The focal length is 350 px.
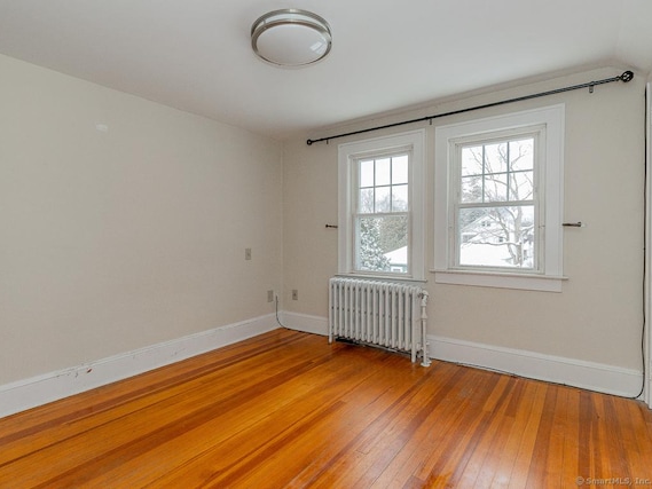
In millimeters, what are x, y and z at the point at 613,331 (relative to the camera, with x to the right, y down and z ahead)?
(2122, 645, 2672)

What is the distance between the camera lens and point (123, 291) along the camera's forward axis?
297cm

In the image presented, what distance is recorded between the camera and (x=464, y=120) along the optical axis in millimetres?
3237

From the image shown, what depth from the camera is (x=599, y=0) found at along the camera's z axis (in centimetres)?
188

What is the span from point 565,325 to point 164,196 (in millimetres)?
3597

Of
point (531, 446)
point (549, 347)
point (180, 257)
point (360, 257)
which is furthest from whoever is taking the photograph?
point (360, 257)

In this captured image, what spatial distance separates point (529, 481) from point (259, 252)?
3.29m

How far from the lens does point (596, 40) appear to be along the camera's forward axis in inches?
90.0

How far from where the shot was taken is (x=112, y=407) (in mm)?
2453

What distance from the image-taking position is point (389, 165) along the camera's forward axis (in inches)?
150

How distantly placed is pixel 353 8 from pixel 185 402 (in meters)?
2.76

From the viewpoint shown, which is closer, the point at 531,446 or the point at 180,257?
the point at 531,446

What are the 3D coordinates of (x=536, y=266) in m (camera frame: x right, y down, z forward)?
(1.75, 0.18, 2.99)

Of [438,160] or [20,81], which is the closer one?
[20,81]

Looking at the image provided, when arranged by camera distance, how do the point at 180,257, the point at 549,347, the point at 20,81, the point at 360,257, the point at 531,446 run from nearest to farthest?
the point at 531,446 → the point at 20,81 → the point at 549,347 → the point at 180,257 → the point at 360,257

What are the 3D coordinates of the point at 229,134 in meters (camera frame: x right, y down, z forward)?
(-1.07, -1.22, 3.88)

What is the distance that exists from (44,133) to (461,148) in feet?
11.2

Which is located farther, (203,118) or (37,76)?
(203,118)

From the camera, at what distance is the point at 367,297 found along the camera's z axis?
365 centimetres

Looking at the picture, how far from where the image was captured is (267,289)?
439 centimetres

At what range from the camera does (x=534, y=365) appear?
295 cm

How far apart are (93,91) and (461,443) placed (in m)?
3.61

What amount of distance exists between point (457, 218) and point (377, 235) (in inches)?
35.0
